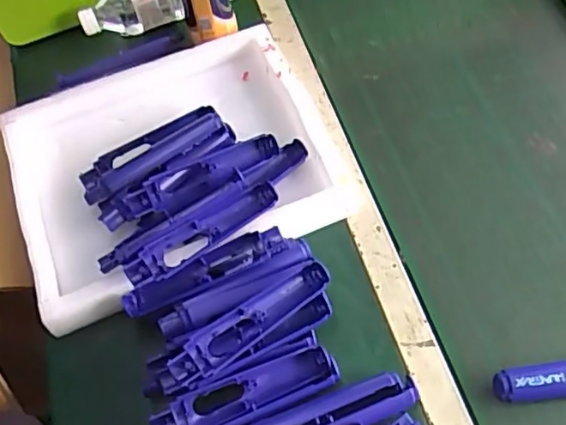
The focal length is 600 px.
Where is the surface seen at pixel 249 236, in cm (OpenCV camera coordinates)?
(-3.6, 2.5, 63.1)

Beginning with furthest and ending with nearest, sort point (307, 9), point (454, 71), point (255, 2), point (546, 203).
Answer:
point (307, 9)
point (255, 2)
point (454, 71)
point (546, 203)

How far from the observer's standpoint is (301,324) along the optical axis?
59.2 centimetres

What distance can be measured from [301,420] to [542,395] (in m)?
0.234

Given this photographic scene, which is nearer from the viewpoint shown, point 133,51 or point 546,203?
point 546,203

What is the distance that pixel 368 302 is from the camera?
0.629m

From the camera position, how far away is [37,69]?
2.952 feet

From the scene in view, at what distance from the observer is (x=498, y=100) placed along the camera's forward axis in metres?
0.758

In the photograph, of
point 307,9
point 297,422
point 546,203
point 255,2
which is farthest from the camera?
point 307,9

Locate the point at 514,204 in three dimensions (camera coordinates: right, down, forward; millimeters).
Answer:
(267, -9, 679)

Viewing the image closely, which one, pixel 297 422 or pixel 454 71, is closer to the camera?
pixel 297 422

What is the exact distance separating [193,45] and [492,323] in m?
0.506

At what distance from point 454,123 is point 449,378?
0.328 metres

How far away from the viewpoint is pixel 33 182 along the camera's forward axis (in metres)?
0.709

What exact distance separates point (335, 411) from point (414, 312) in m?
0.143

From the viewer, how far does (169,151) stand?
0.692m

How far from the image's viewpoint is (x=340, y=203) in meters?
0.666

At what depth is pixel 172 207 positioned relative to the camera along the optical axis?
0.663 m

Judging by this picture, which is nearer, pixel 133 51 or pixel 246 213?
pixel 246 213

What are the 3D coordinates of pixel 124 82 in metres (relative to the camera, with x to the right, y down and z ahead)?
(-0.205, -0.167, 0.783)

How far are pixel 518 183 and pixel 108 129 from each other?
0.507m

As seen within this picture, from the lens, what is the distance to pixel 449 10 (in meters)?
0.842

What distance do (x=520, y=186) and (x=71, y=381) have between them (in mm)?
557
